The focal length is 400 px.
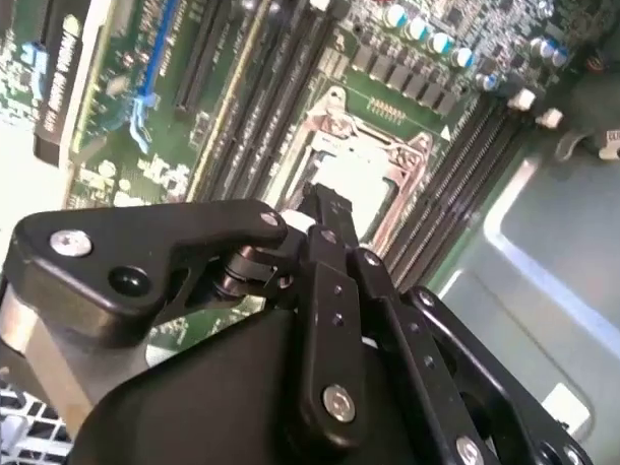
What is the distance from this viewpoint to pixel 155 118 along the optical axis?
19.8cm

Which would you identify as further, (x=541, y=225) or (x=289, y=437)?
(x=541, y=225)

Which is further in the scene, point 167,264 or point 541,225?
point 541,225

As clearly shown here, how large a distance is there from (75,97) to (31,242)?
0.085m

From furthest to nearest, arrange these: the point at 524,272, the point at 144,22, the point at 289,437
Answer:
the point at 524,272, the point at 144,22, the point at 289,437

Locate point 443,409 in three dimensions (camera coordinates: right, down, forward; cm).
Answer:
(2.4, 3.2, 7.2)

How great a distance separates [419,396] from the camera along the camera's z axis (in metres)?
0.073

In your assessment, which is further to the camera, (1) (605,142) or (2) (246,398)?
(1) (605,142)

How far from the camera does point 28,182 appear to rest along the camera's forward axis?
19.5 cm

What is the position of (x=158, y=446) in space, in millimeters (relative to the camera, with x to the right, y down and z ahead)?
(-20, 28, 52)

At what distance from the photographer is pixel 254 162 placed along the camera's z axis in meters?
0.212

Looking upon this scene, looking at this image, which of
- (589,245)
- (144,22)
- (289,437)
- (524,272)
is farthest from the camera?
(524,272)

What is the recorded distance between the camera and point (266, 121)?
0.669 ft

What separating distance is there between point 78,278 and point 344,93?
0.171 meters

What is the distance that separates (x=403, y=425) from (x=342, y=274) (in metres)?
0.037

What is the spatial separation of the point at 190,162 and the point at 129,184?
1.36 inches

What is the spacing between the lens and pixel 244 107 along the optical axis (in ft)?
0.655

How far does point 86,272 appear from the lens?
0.063 metres

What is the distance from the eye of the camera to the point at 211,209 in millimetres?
100

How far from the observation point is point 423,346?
87 mm

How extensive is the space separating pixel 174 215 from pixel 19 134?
0.153m

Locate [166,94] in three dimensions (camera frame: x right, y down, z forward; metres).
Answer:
(-0.070, -0.067, 0.194)

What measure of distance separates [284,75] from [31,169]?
0.431 feet
